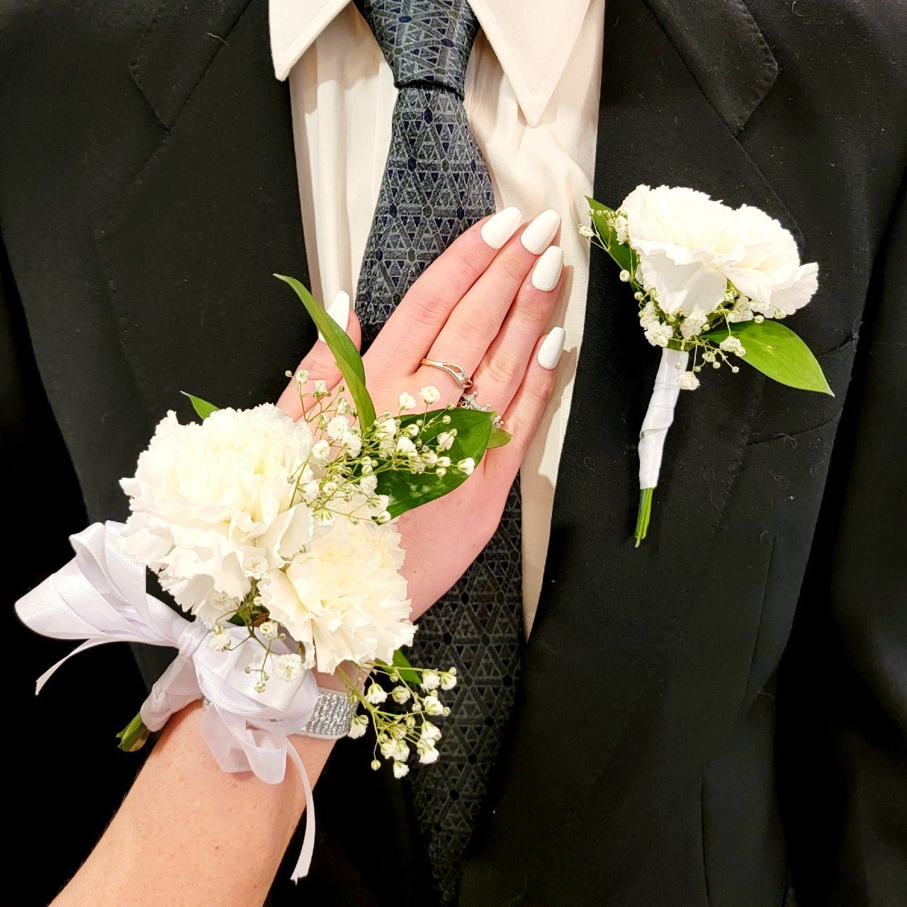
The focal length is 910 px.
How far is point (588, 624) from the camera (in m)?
0.452
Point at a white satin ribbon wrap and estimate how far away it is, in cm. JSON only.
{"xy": [195, 669], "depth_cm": 35.8}
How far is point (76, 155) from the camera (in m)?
0.424
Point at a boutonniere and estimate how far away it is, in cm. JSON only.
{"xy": [705, 300], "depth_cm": 36.6}
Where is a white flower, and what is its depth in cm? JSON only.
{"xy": [217, 504], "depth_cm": 29.3}
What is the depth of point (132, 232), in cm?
42.2
